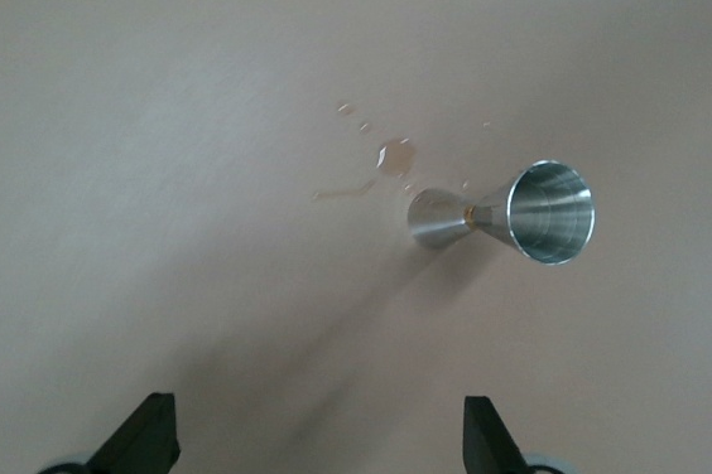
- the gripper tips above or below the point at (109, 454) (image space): above
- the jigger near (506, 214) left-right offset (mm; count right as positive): 79
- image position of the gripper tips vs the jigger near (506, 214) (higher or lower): lower
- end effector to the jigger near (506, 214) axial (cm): 6
